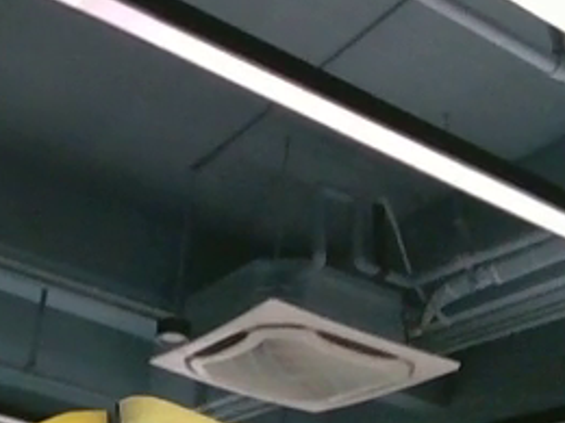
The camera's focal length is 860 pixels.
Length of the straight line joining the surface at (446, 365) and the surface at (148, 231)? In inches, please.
53.3 in
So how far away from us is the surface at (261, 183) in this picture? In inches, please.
143.4 in
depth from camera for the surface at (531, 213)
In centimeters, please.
234.4 cm
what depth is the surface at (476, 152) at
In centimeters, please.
220.0 cm
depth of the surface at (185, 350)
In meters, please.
3.544 m
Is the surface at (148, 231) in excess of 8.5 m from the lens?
no
